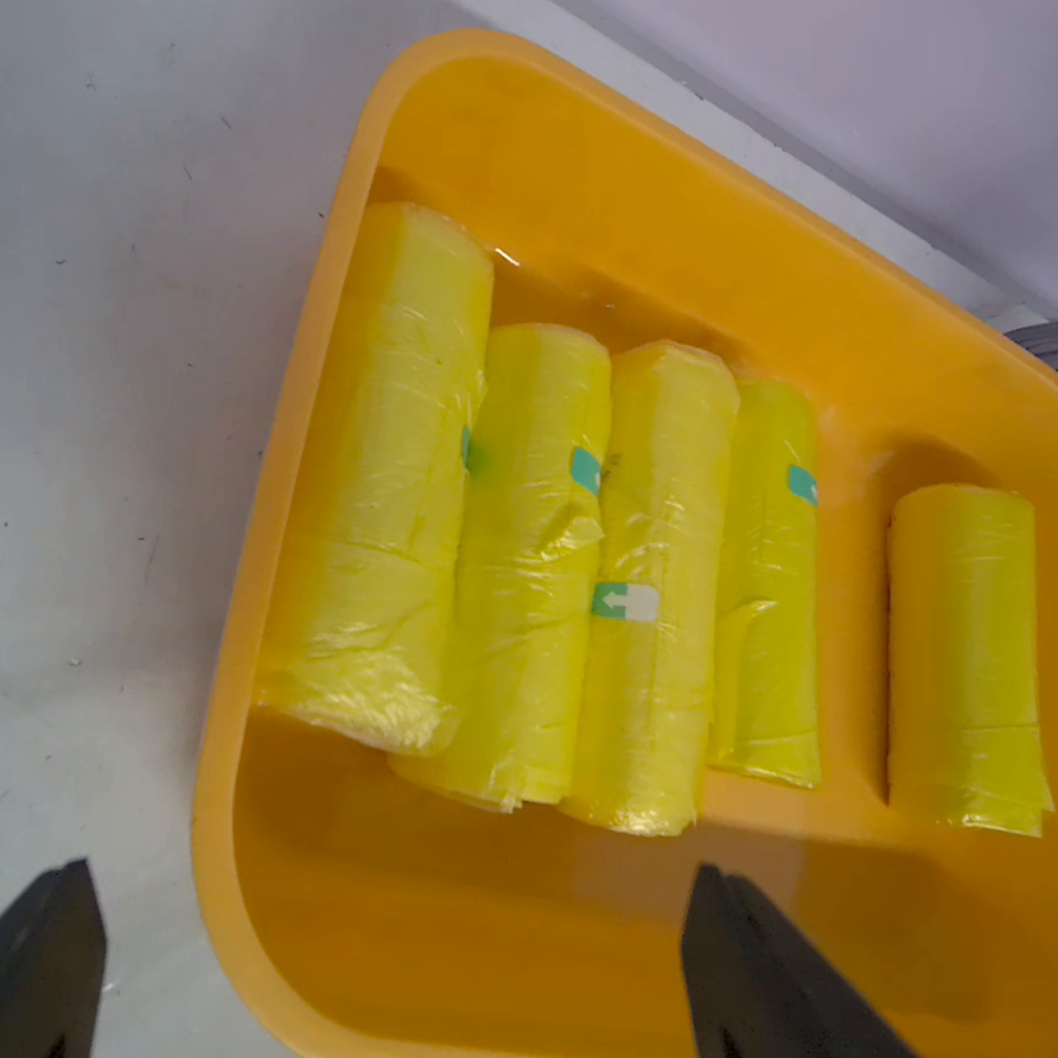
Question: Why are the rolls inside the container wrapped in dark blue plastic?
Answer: The rolls are not dark blue; they are yellow.

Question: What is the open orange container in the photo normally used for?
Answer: It is normally used for holding and storing items.

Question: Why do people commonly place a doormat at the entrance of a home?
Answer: A doormat allows people to wipe dirt and moisture from their shoes before entering.

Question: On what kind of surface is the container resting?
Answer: A pale grey, slightly marked surface

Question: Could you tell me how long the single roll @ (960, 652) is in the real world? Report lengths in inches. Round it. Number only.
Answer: 5

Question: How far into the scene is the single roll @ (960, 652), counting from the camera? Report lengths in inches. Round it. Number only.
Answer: 12

